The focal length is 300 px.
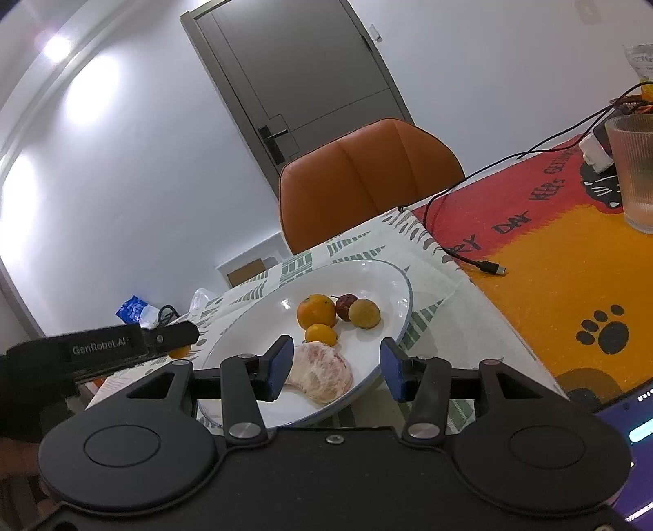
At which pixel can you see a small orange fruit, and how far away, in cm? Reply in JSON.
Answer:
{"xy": [321, 333], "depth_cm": 25.9}

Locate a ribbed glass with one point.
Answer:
[632, 171]

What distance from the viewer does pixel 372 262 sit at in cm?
29.3

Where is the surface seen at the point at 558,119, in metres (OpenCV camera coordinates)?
(0.581, -0.392, 0.560)

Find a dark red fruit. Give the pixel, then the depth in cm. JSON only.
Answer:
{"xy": [346, 306], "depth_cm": 28.2}

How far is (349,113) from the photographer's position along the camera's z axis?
5.080ft

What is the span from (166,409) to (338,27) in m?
1.917

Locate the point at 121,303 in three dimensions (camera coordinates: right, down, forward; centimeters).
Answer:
(-159.4, 25.1, 184.9)

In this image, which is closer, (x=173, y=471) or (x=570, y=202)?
(x=173, y=471)

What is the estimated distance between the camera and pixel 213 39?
1294 millimetres

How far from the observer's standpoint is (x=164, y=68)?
1.321 metres

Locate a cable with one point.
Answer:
(490, 267)

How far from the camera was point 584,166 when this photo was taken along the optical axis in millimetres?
329

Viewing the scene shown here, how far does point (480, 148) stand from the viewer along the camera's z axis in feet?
3.481

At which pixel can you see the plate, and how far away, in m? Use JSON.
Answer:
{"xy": [252, 326], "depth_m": 0.325}

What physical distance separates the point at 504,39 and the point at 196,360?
100.6 centimetres

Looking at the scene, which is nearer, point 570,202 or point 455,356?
point 455,356

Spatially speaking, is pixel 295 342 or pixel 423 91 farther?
pixel 423 91

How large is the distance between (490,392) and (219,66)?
1.904 meters

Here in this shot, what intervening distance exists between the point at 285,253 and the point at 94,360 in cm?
169.9

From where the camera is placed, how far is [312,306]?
28.4 centimetres

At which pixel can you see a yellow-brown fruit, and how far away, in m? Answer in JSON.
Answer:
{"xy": [365, 313], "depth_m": 0.258}

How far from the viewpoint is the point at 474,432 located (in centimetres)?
5.2
